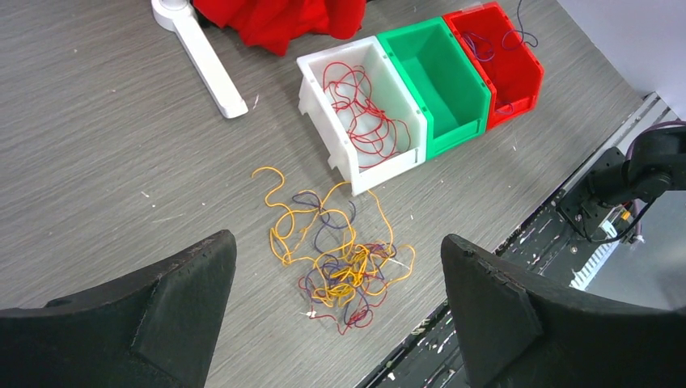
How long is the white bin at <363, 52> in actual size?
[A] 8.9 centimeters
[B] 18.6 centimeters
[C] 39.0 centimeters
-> B
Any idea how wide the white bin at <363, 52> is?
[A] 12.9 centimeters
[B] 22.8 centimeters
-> A
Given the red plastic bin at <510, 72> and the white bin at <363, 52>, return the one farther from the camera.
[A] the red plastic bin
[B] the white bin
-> A
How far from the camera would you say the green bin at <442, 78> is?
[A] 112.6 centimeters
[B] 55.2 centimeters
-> B
